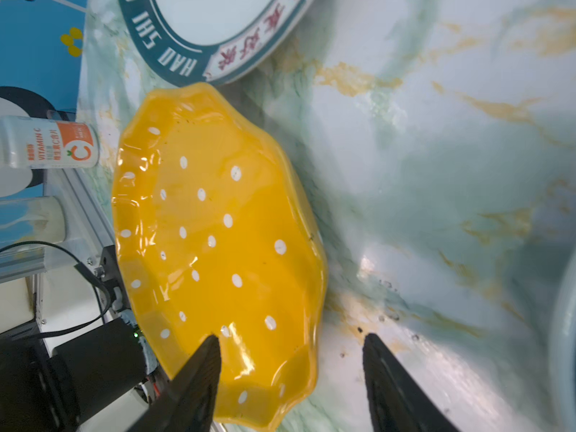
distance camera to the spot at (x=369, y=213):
10.8 cm
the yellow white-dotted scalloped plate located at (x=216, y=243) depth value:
15.5 cm
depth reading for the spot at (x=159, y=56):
14.6 cm
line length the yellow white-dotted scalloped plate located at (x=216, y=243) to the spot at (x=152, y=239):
8.0 cm
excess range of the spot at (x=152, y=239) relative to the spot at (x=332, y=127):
8.7 cm
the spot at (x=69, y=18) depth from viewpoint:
26.4 cm
